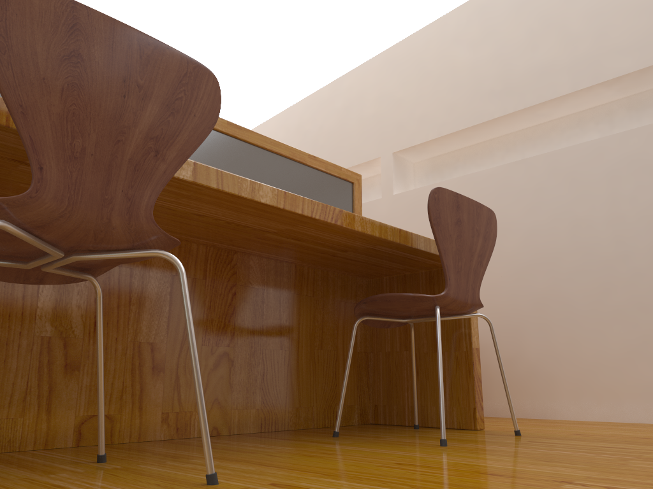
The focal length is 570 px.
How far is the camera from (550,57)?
273 centimetres

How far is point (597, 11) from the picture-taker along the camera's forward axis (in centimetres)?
261

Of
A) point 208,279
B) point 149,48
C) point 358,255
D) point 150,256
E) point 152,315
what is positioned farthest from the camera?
point 358,255

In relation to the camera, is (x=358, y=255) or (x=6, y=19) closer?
(x=6, y=19)

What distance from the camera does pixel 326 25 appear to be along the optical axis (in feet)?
13.5

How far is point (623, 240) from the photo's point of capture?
2.36 m

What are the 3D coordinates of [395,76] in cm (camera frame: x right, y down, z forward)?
(41, -101, 341)

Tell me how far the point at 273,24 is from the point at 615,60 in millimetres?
2867

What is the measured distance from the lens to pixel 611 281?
236cm

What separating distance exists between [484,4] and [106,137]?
9.04 feet

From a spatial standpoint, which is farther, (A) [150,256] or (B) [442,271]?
(B) [442,271]

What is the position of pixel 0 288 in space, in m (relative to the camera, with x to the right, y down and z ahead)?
(-0.75, 0.10, 1.29)

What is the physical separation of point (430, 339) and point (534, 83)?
1.50 m

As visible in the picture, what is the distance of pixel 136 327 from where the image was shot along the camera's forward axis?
1.52m

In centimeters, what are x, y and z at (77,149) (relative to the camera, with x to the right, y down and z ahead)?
(-36, -14, 81)

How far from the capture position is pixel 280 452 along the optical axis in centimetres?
126

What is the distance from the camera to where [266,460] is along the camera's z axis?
1121 mm

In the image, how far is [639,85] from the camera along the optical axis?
2.56 metres

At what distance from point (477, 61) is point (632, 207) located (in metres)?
1.15

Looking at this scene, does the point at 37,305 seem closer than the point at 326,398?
Yes

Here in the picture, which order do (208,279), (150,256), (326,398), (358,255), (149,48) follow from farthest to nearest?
(326,398) → (358,255) → (208,279) → (150,256) → (149,48)

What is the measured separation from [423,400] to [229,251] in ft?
2.85

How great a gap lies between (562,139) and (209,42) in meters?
3.31
